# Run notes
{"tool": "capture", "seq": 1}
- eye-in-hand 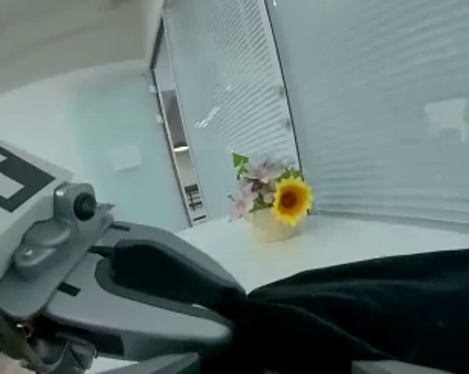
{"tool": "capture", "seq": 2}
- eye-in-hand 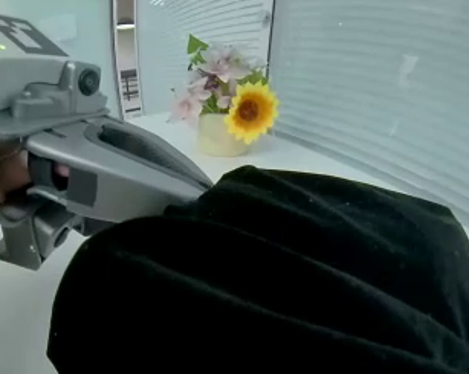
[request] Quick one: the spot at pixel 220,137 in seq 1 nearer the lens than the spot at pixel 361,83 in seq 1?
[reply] no
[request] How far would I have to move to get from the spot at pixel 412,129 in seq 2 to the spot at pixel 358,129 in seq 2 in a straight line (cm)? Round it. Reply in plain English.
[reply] About 11 centimeters.
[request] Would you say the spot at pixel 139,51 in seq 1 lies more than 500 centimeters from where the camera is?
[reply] no
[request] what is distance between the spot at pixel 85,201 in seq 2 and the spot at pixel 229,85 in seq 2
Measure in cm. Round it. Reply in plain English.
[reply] About 32 centimeters, straight-line.
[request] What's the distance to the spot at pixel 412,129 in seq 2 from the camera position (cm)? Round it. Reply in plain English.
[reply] Around 33 centimeters.
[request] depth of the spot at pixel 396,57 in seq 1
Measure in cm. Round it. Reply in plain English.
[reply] 36 centimeters from the camera.
